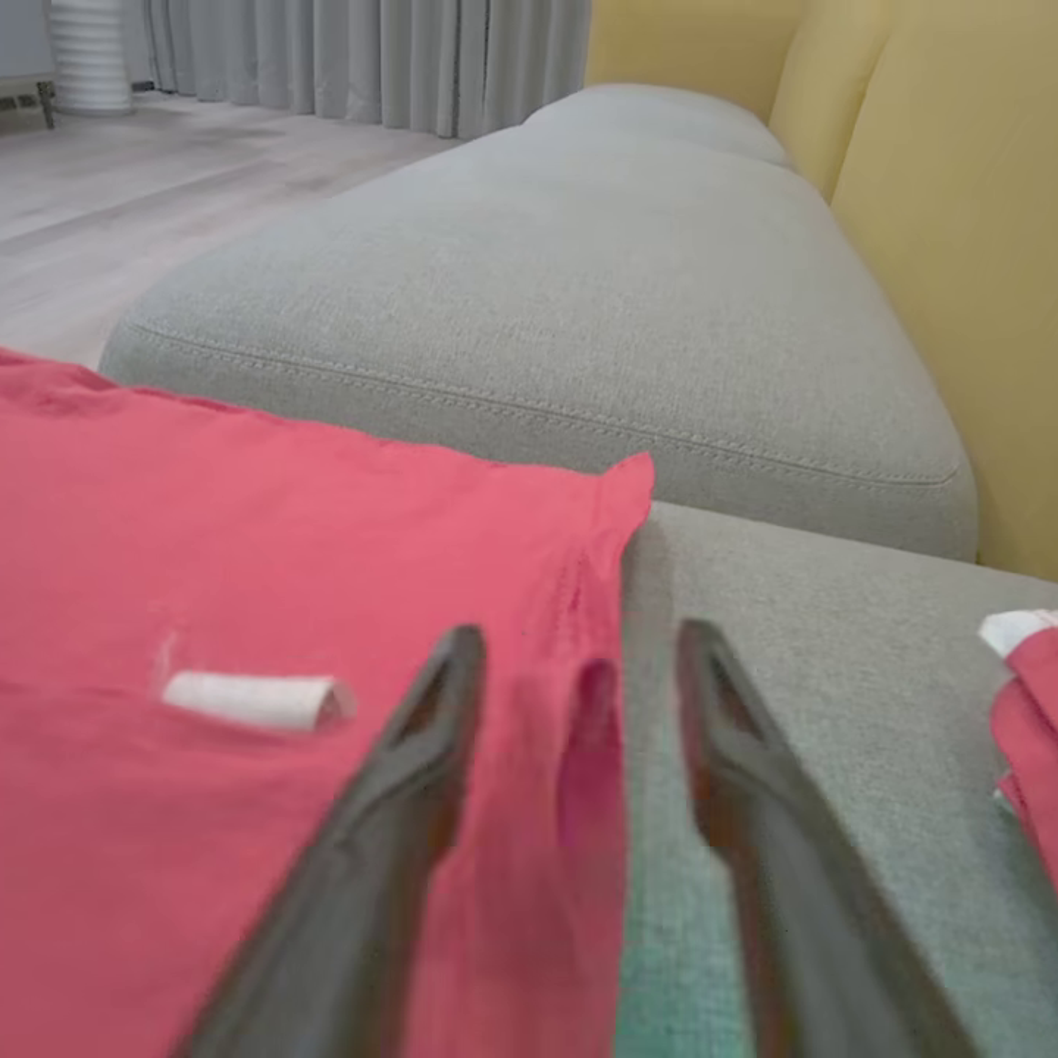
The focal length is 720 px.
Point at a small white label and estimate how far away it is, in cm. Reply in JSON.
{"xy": [253, 703], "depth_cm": 14.0}
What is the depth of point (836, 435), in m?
0.398
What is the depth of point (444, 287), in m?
0.446
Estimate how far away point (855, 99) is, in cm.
119.2
